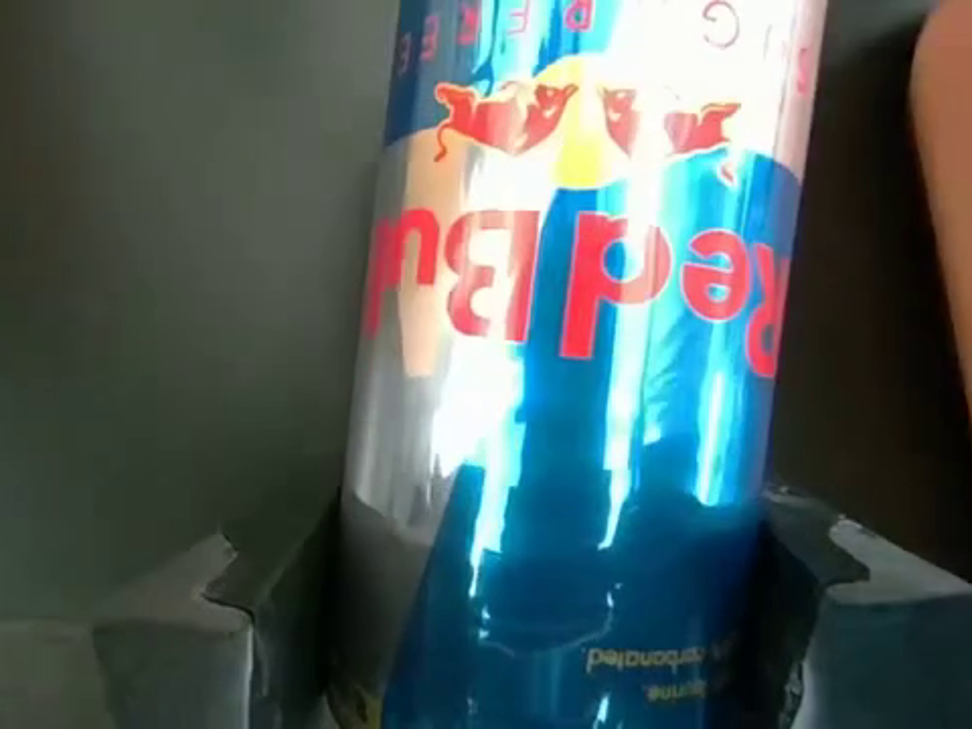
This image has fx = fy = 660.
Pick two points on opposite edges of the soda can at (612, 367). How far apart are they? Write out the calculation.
Physical span ≈ 4.9 cm
Opposite edges: (361, 336), (771, 387)
Span in the image = √((771 − 361)² + (387 − 336)²) = 413 px
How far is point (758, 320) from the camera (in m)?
0.073
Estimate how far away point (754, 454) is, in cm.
7.5
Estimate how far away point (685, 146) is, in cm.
6.9
